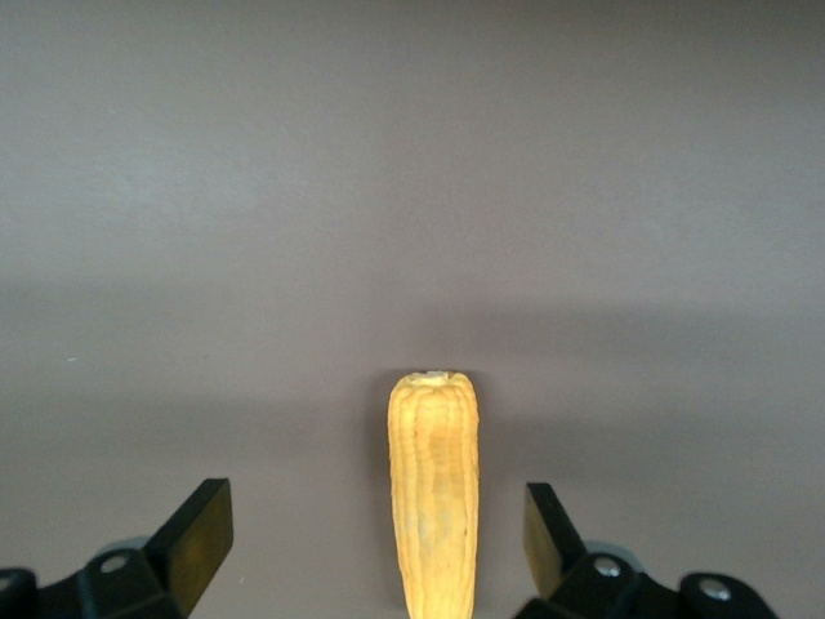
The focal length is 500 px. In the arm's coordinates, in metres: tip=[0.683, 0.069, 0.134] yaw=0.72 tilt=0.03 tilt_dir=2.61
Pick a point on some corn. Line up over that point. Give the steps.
Corn: pixel (433, 409)
Going straight down, the gripper lands at: (395, 409)
Error right in the picture ≈ 0.020 m
Error up in the picture ≈ 0.002 m
Picture right, in the arm's axes = (cos(yaw), sin(yaw)) = (cos(0.72), sin(0.72)) = (0.752, 0.659)
Picture up, in the arm's axes = (-sin(yaw), cos(yaw)) = (-0.659, 0.752)
Move = error right * picture right + error up * picture up = 0.020 * (0.752, 0.659) + 0.002 * (-0.659, 0.752) = (0.014, 0.015) m
Target = tip + move = (0.683, 0.069) + (0.014, 0.015) = (0.697, 0.084) m
Length of the move = sqrt(0.014^2 + 0.015^2) = 0.021 m
Already lined up (within 0.02 m)? 0.021 >= 0.02, so no
